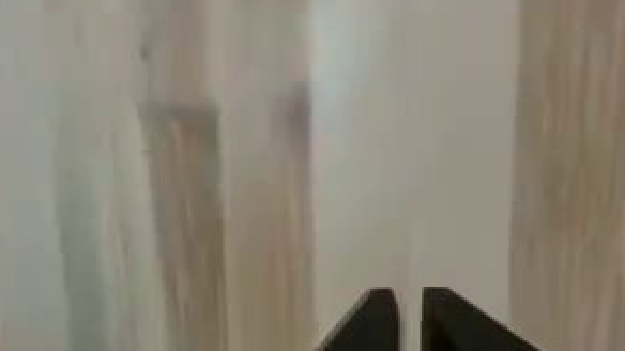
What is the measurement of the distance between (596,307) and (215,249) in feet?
0.573

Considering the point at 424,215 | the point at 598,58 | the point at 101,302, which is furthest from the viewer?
the point at 101,302

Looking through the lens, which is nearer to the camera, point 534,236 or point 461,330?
point 461,330

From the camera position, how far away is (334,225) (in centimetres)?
31.5

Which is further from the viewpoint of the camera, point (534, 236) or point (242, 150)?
point (242, 150)

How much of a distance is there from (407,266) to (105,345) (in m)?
0.163

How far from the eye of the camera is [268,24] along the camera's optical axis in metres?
0.307

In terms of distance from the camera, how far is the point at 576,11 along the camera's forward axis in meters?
0.274

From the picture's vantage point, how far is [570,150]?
0.929ft

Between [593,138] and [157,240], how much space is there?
0.672 feet

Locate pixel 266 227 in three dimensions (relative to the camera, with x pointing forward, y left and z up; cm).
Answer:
(32.3, 2.1, -2.4)

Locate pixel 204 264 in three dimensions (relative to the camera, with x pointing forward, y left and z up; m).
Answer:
(0.335, 0.052, -0.043)

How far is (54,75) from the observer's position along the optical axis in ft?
1.107

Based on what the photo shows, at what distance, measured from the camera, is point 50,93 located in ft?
1.113

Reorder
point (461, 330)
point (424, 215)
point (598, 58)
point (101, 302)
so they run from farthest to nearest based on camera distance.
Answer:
point (101, 302) > point (424, 215) > point (598, 58) > point (461, 330)

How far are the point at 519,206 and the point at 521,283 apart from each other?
0.113ft

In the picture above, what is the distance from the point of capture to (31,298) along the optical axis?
363 millimetres

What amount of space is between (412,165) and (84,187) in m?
0.161

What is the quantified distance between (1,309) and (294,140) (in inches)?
7.36

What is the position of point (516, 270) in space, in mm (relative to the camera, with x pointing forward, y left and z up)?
(297, -89, -42)

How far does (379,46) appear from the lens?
296 mm

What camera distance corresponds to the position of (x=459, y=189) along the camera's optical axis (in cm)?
29.8

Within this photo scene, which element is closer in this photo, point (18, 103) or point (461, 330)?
point (461, 330)
